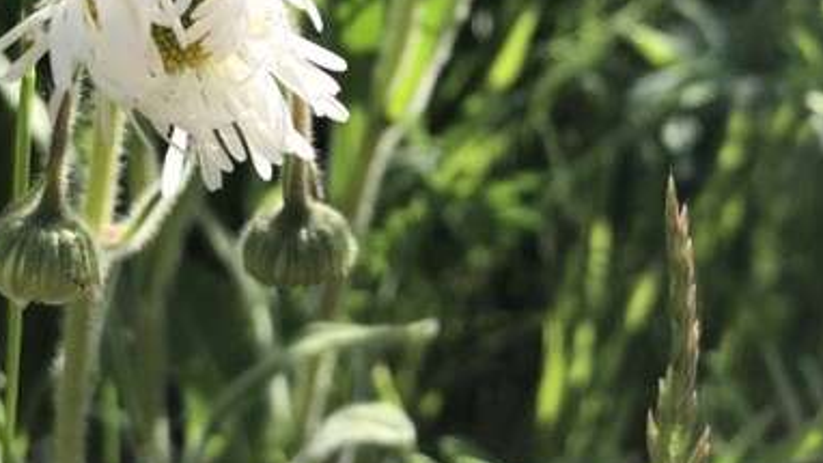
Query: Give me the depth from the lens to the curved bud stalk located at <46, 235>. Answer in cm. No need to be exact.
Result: About 20 cm.
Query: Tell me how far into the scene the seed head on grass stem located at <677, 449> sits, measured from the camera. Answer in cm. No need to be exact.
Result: Its depth is about 19 cm.
